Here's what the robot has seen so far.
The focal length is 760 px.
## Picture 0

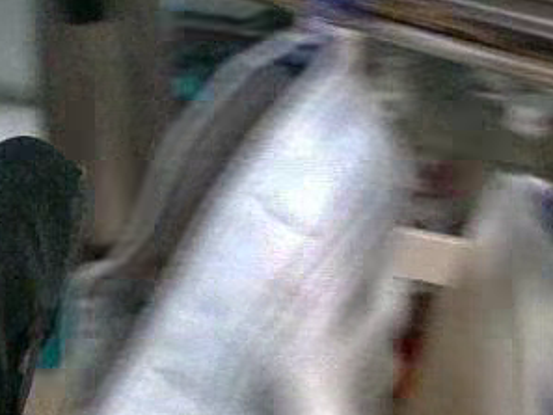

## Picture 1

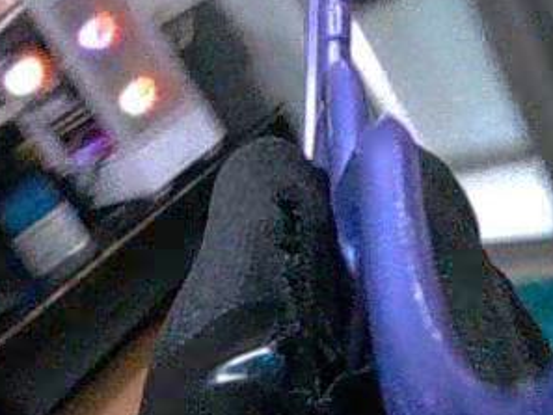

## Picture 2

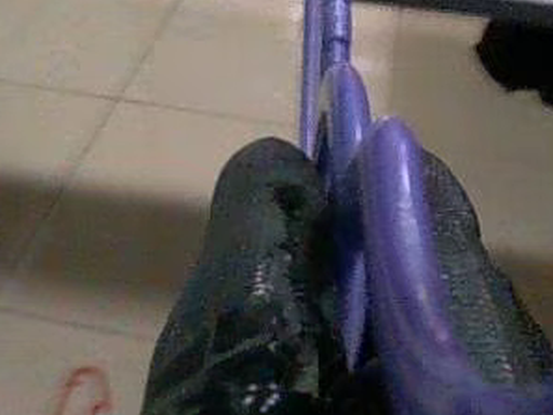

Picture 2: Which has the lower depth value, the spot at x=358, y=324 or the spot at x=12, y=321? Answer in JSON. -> {"value": "spot at x=358, y=324"}
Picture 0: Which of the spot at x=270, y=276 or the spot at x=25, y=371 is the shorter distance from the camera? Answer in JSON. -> {"value": "spot at x=25, y=371"}
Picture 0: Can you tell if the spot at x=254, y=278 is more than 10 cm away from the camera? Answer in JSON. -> {"value": true}
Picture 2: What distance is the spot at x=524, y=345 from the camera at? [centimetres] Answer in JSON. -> {"value_cm": 6.5}
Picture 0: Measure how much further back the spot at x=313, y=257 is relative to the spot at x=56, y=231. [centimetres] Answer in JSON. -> {"value_cm": 12.1}
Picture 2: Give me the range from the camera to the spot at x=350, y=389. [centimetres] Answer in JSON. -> {"value_cm": 6.4}
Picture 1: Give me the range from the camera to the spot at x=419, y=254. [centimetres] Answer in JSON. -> {"value_cm": 6.6}
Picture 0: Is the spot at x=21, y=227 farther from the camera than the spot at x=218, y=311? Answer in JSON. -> {"value": false}
